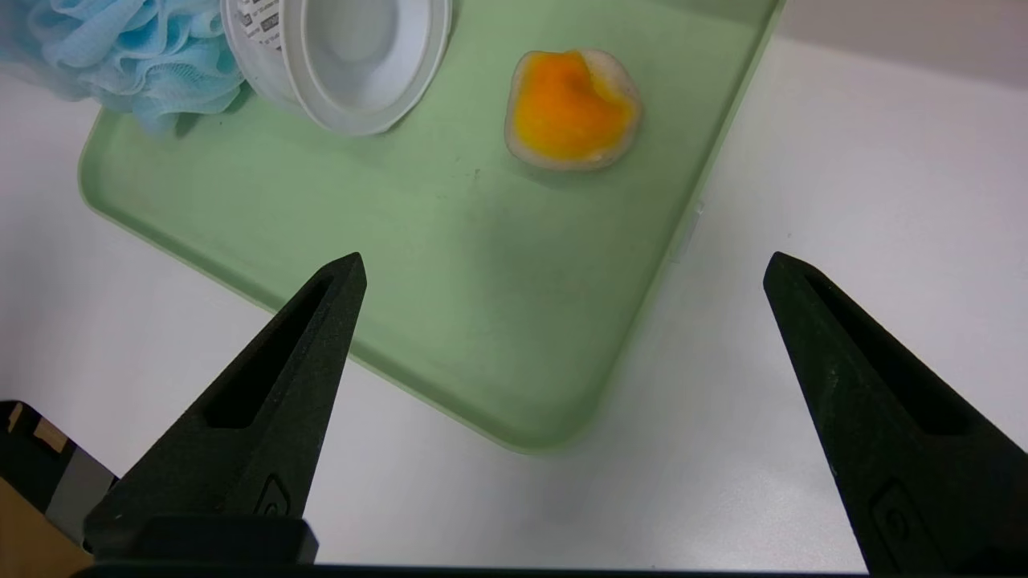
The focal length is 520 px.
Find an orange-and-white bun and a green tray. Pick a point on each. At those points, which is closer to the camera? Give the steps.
Orange-and-white bun: pixel (573, 107), depth ≈ 22.1 cm
Green tray: pixel (516, 251), depth ≈ 26.2 cm
Compare the depths: 22.1 < 26.2
Closer to the camera: orange-and-white bun
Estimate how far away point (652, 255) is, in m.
0.242
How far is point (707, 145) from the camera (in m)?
0.241
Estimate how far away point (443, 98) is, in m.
0.285
